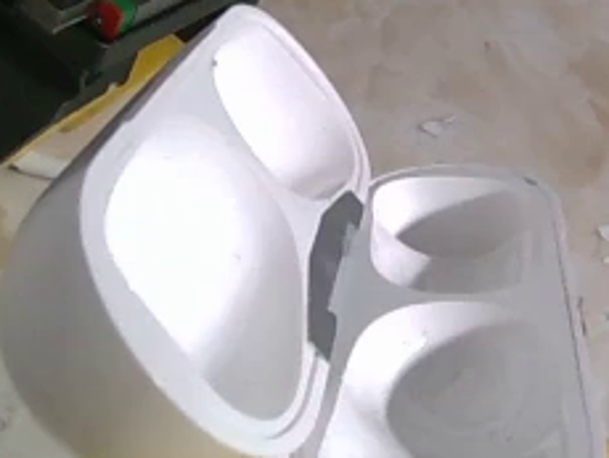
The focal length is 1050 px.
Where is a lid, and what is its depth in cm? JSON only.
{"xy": [168, 337], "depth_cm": 5.7}
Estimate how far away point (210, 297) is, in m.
0.067
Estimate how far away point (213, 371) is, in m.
0.063
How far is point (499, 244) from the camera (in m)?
0.101
